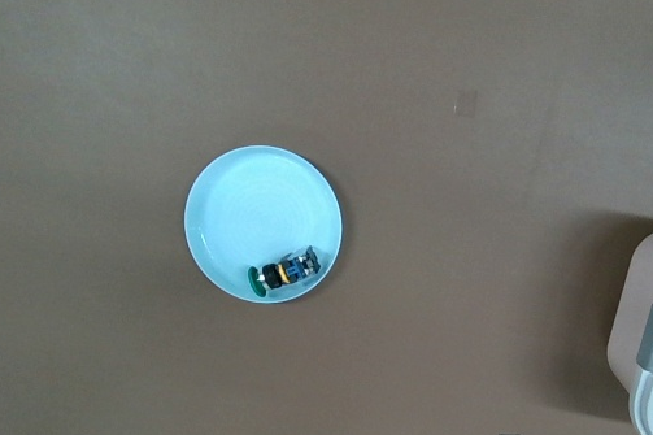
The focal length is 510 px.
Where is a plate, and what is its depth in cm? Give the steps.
Location: (260, 205)
Edges: (206, 167), (320, 281)
Apparent size = √((320 − 206)² + (281 − 167)²) = 161 px
Actual size ≈ 18.6 cm
Distance = focal length × actual size / apparent size = 510 × 18.6 / 161 = 58.9 cm
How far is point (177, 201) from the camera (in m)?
0.599
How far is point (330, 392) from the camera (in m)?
0.641
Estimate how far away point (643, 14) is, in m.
0.543
